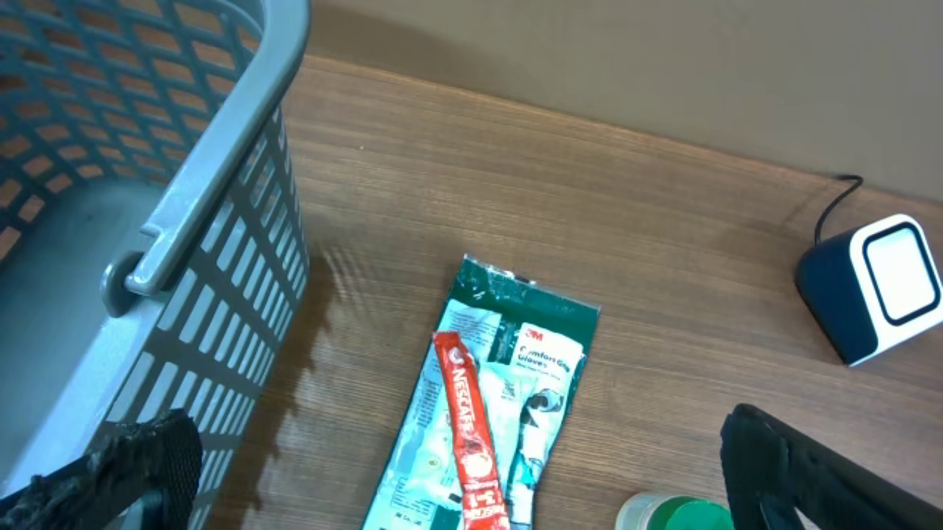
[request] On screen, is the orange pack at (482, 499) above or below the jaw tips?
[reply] The orange pack at (482, 499) appears below the jaw tips in the picture.
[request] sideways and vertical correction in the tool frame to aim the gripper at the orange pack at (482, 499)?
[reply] The gripper should go 0.7 centimetres to the right and 23.3 centimetres down.
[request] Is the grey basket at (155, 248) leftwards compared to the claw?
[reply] yes
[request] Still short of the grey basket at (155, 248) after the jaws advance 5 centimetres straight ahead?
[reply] yes
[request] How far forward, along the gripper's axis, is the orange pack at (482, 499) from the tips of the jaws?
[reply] Around 16.5 centimetres to go.
